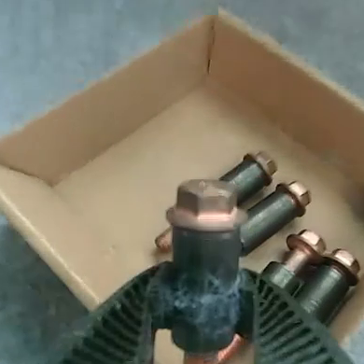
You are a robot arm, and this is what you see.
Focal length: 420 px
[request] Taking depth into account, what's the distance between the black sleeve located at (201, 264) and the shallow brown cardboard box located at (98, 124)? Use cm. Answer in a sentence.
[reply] The shallow brown cardboard box located at (98, 124) lies at a distance from the black sleeve located at (201, 264) of about 13.6 centimeters.
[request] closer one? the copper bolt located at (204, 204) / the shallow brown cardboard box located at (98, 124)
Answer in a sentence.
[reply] Checking the copper bolt located at (204, 204) against the shallow brown cardboard box located at (98, 124), the one with less depth is the copper bolt.
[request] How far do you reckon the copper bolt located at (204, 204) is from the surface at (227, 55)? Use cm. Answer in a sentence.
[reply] The copper bolt located at (204, 204) and the surface at (227, 55) sit about 16.7 centimeters from each other.
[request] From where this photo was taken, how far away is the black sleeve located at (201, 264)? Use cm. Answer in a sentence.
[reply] The black sleeve located at (201, 264) has a depth from the camera of 10.0 centimeters.
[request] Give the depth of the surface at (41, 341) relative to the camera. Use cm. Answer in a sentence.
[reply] Seen from the camera, the surface at (41, 341) lies at a depth of 18.9 centimeters.
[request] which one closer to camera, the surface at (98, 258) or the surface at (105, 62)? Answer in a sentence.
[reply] Measured from the camera, the closer of the surface at (98, 258) and the surface at (105, 62) is the surface at (98, 258).
